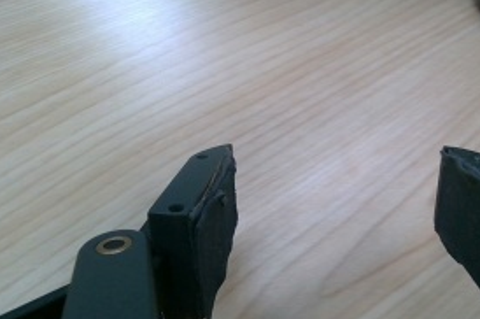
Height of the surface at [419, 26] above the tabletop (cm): 0
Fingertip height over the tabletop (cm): 2
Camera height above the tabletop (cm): 11
